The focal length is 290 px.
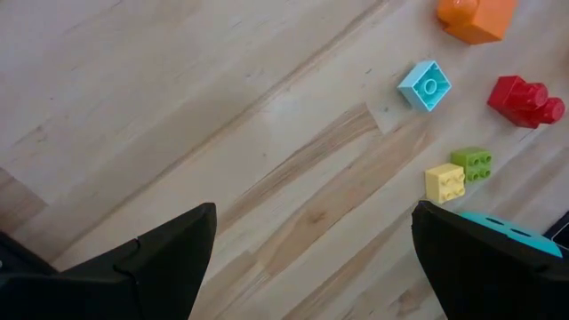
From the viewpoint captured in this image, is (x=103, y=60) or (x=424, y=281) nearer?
(x=103, y=60)

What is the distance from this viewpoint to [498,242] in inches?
2.78

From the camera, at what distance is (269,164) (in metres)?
0.250

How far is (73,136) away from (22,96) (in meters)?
0.037

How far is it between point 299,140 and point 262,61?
0.237 ft

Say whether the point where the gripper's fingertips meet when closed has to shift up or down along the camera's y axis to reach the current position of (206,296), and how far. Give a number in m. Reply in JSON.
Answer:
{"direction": "down", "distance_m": 0.103}

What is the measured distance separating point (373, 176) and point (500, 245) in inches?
8.60

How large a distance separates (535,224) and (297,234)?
1.104 ft

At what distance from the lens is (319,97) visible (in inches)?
9.79

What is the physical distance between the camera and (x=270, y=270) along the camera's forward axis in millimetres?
275

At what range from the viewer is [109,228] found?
0.736 ft

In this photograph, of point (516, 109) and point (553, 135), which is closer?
point (516, 109)

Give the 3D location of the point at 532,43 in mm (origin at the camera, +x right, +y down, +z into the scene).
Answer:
(262, -128, 304)

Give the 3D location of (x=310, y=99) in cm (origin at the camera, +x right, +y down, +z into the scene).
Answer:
(2.0, -5.4, 24.7)

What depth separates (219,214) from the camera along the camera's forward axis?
0.811 ft

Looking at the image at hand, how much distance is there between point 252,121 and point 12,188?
17.6 centimetres

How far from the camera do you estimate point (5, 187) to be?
198 mm

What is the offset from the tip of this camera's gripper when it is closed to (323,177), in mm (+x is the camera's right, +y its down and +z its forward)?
(23, -6, 158)

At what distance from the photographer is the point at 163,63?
8.20 inches

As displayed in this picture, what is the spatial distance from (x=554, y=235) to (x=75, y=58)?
0.553 m

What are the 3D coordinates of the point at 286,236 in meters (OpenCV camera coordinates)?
(0.000, 0.070, 0.271)

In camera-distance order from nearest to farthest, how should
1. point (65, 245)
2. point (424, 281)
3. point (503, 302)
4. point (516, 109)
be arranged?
point (503, 302) < point (65, 245) < point (516, 109) < point (424, 281)

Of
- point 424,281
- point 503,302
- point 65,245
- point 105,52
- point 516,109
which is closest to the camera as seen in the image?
point 503,302

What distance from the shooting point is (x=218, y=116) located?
22.8cm

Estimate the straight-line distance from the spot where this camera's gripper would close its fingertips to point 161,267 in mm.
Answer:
57

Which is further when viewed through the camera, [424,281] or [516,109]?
[424,281]

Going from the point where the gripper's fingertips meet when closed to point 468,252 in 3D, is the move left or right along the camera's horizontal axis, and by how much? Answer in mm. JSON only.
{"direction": "right", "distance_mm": 37}
